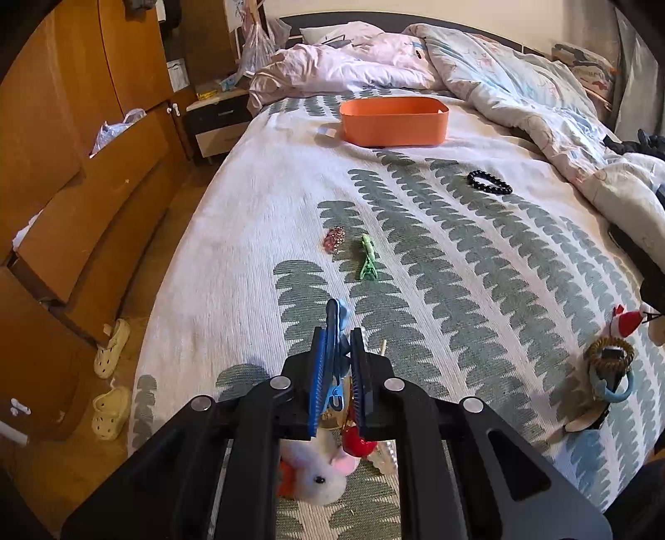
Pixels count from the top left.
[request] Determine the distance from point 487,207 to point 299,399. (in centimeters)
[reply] 32.0
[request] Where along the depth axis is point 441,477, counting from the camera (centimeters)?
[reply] 3.9
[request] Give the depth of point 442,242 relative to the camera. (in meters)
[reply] 0.252
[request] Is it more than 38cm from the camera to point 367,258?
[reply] No.
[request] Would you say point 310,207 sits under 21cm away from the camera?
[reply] No.
